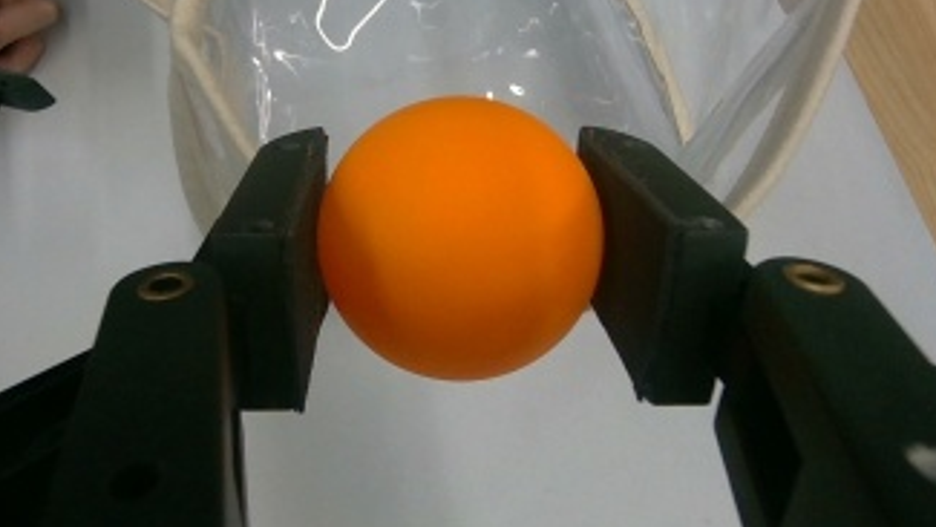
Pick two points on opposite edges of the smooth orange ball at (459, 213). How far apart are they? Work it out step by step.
Physical span ≈ 4.2 cm
Edges: (459, 99), (459, 378)
Span in the image = 378 − 99 = 279 px
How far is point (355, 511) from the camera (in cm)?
29.1
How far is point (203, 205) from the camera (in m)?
0.20
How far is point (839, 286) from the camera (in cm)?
7.1
